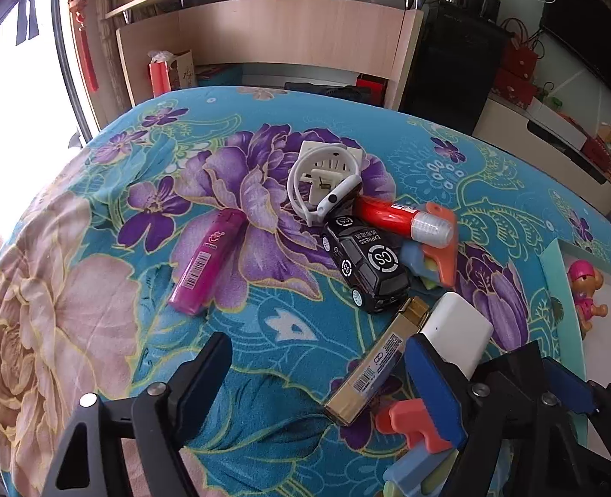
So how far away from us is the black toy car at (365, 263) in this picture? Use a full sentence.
The distance from the camera to the black toy car at (365, 263) is 14.2 cm.
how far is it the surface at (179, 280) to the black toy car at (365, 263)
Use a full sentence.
Going straight from the surface at (179, 280) to the black toy car at (365, 263) covers 11.0 cm.
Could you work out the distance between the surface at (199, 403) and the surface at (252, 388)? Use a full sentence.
The vector from the surface at (199, 403) to the surface at (252, 388) has a length of 5.2 cm.
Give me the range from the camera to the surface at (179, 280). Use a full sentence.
Looking through the camera, the surface at (179, 280) is about 14.6 cm away.
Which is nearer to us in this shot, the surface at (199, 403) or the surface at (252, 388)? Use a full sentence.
Between the surface at (199, 403) and the surface at (252, 388), the lens is nearest to the surface at (199, 403).
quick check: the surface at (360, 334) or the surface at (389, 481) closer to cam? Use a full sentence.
Depth-wise, of the surface at (360, 334) and the surface at (389, 481), the nearer is the surface at (389, 481).
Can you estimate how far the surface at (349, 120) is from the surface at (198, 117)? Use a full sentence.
The estimated distance from the surface at (349, 120) to the surface at (198, 117) is 18.6 cm.
